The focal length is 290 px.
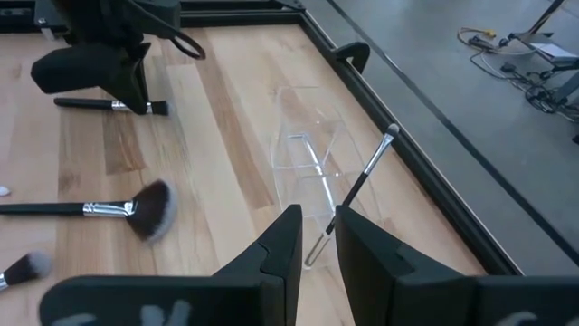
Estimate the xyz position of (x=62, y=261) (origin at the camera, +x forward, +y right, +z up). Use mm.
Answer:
(252, -196, -82)

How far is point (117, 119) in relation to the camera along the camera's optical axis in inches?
14.05

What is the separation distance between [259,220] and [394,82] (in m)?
2.021

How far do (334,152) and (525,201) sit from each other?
1694 mm

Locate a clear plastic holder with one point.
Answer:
(311, 172)

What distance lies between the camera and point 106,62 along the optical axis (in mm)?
270

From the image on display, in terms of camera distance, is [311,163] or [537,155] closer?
[311,163]

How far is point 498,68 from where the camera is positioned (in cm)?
245.2

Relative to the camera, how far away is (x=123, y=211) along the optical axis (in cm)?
27.8

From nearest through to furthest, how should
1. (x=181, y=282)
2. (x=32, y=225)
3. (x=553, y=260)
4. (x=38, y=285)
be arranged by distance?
(x=181, y=282) < (x=38, y=285) < (x=32, y=225) < (x=553, y=260)

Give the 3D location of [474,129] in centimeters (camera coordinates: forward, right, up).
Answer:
(188.0, 119.0, 23.8)

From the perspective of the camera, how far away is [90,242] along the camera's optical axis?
0.265 m

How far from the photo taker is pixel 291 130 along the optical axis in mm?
399

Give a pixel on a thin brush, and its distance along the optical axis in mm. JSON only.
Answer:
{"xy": [355, 188], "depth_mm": 270}

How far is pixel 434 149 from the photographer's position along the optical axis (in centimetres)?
169.9

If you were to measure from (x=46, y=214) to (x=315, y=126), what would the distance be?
1.029 ft

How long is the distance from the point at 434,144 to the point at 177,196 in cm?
172.7

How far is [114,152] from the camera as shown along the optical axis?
327 millimetres

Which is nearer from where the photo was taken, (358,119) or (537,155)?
(358,119)
